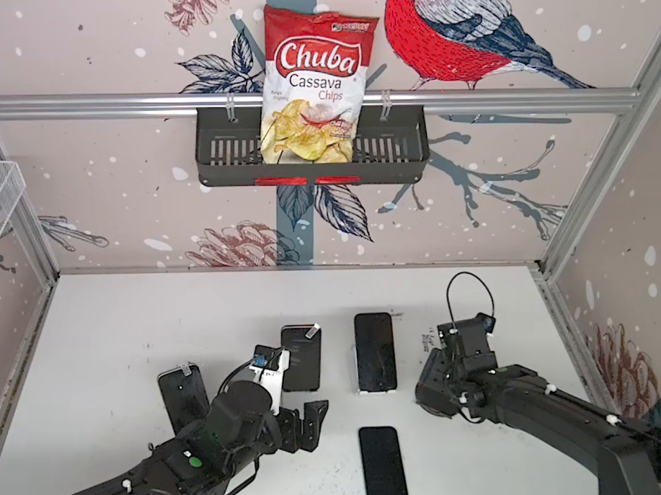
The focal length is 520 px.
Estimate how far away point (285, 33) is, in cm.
83.8
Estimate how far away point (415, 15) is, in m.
0.871
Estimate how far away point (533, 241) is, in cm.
122.9
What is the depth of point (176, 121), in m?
1.015
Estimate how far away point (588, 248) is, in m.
1.187
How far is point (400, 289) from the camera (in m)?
1.205
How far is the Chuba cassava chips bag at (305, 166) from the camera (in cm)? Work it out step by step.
Actual span ≈ 15.3 cm
Edges: (261, 165), (349, 166)
Span in pixels = √((349 − 261)² + (166 − 165)²) = 88 px
Depth = focal length × actual span / span in pixels = 520 × 15.3 / 88 = 90.4 cm
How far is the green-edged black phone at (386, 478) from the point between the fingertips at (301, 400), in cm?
23.2
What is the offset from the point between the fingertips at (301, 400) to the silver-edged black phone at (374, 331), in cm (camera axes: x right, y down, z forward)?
14.4, -10.3, 15.8
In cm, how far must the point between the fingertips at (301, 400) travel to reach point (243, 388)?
19.9
